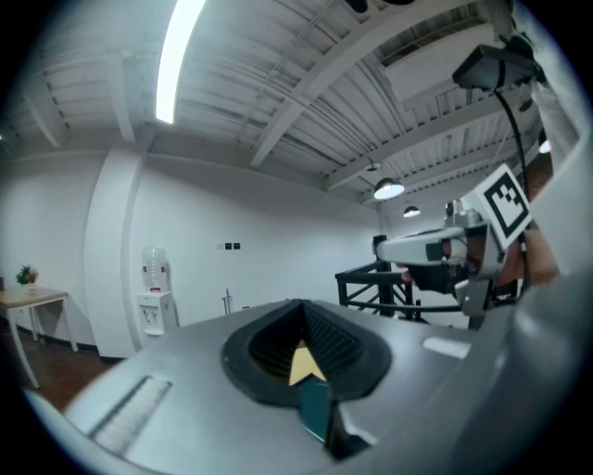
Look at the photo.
pixel x=253, y=301 distance to camera ... 1.74 meters
estimated depth of pixel x=266, y=129 ... 1.53 meters
camera-nearest of pixel x=313, y=220 and pixel x=283, y=245 ... Pixel x=283, y=245
